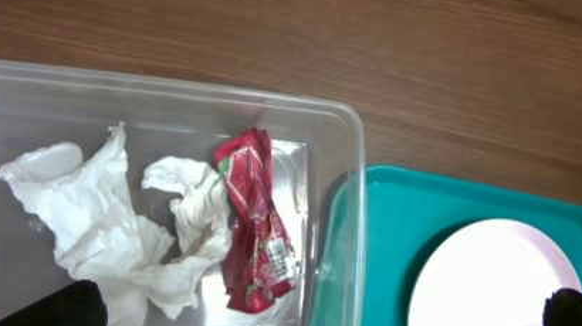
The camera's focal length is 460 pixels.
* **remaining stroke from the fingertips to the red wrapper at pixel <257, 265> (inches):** 8
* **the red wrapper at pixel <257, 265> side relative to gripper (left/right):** left
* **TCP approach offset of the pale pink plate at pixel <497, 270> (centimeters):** 26
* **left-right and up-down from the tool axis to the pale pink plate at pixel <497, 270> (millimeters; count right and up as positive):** (159, -223)
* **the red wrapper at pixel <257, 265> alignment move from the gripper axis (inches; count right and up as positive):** (-2, -6)
